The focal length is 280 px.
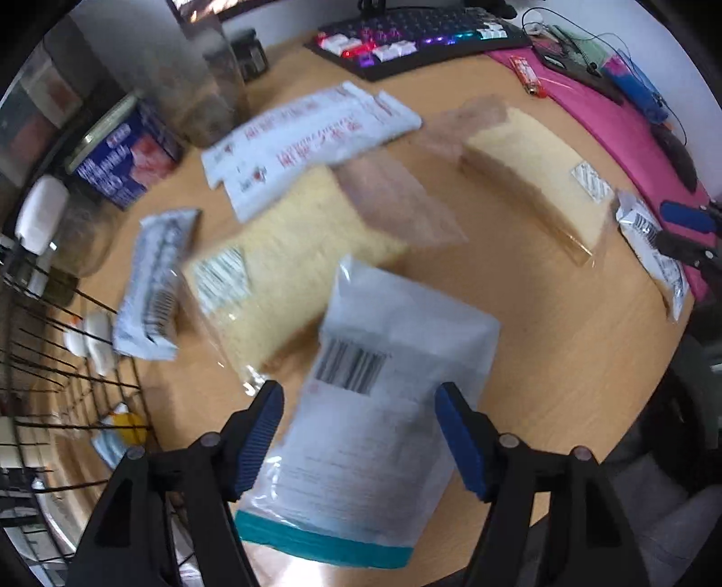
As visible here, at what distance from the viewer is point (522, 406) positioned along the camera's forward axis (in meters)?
0.122

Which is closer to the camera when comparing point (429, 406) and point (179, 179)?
point (429, 406)

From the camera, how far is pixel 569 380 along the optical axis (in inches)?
4.77

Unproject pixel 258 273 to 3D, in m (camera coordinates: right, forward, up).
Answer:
(-0.050, 0.134, 0.018)

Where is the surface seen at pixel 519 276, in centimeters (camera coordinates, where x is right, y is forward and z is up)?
(9.2, 13.9, 1.8)

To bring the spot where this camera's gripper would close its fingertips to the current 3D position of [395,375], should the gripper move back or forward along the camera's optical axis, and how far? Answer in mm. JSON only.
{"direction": "back", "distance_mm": 19}

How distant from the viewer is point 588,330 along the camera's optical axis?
0.126 metres

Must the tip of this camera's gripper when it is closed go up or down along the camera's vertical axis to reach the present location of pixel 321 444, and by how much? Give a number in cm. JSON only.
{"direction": "down", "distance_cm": 2.2}

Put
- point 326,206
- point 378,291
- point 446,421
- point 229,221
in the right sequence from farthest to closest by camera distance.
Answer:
point 229,221 > point 326,206 > point 378,291 > point 446,421

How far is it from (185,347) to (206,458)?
112mm

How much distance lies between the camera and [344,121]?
168 millimetres

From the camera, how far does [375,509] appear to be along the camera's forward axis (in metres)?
0.100

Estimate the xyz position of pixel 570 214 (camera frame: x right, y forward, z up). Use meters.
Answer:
(0.130, 0.125, 0.057)

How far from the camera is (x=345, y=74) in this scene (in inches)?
7.98

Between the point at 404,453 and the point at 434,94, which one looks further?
the point at 434,94

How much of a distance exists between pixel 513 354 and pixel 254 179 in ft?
0.640

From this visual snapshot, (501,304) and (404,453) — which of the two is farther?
(501,304)

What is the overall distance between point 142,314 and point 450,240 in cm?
18.5

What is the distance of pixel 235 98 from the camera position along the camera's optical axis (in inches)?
6.56

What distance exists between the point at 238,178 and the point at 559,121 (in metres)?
0.295

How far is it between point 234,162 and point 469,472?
0.230 meters

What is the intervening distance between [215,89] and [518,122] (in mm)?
233

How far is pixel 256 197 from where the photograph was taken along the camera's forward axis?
0.165 meters

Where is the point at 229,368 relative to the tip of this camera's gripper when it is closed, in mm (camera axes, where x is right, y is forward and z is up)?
(-73, 13, 0)

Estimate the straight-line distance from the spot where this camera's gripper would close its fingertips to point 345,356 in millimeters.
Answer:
24

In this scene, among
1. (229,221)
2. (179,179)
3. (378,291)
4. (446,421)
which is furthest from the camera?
(179,179)

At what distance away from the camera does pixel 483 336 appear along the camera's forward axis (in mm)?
118
